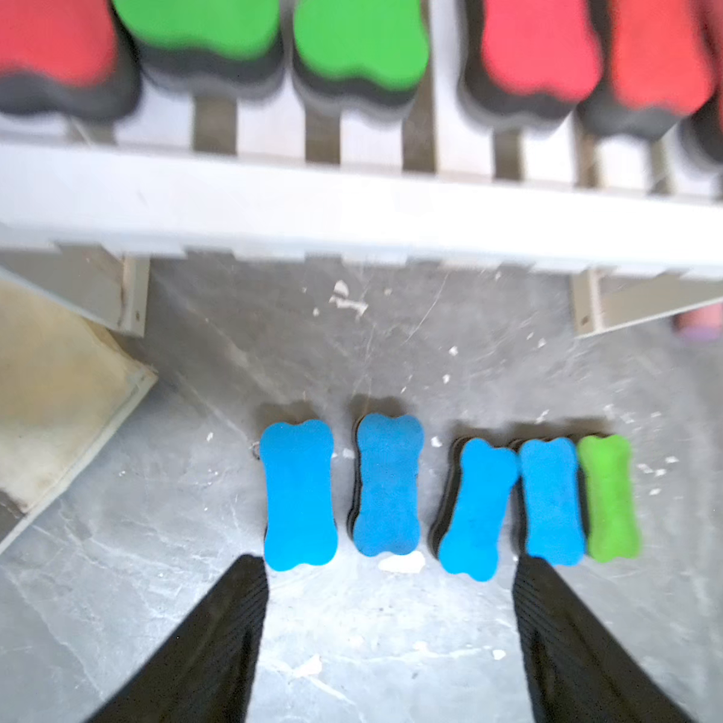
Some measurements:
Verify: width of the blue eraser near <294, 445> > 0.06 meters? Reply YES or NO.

NO

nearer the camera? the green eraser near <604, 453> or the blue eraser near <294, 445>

the blue eraser

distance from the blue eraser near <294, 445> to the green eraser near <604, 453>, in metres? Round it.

0.19 meters

